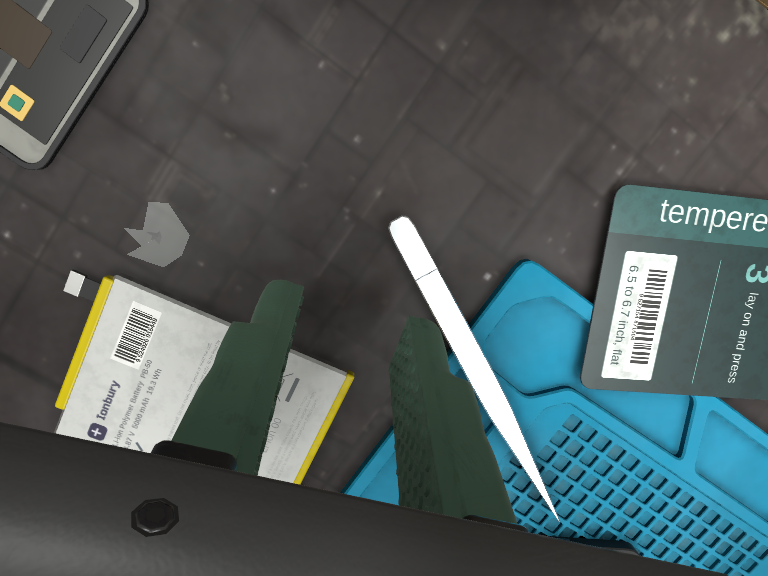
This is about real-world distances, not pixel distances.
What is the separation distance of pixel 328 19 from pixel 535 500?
19.4 centimetres

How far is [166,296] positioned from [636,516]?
8.06 inches

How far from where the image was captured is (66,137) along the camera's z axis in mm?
160

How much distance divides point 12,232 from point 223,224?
7.0 centimetres

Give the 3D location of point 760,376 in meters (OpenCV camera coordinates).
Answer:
(0.146, 0.034, 0.192)

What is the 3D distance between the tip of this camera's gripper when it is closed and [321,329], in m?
0.032

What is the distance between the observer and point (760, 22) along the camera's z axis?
0.544 ft

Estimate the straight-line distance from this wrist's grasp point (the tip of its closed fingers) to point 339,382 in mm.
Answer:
38

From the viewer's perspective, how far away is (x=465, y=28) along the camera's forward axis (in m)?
0.160

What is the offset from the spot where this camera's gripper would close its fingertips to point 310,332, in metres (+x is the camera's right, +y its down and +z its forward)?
(-0.016, 0.004, 0.029)

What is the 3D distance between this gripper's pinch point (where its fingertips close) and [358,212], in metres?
0.043

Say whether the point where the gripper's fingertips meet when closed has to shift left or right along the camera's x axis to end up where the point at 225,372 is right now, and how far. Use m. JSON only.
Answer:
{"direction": "left", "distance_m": 0.020}

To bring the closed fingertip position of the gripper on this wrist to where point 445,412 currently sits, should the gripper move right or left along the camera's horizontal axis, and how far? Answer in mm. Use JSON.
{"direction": "right", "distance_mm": 24}

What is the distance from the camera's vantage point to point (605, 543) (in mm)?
205

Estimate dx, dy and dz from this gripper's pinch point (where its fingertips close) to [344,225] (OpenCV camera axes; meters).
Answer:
(-0.003, -0.034, 0.021)

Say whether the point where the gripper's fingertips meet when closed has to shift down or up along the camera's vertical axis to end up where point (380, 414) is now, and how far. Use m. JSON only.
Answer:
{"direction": "down", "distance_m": 0.037}

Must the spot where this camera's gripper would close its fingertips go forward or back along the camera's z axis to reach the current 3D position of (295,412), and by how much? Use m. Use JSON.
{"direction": "forward", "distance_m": 0.032}

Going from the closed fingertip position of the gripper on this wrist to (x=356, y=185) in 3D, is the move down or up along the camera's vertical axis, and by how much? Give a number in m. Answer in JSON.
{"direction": "up", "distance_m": 0.047}

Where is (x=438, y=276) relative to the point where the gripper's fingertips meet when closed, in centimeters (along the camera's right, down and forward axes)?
(3.0, -1.6, 2.0)

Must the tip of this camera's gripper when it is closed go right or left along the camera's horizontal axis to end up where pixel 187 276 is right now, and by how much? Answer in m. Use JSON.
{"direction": "left", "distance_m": 0.058}
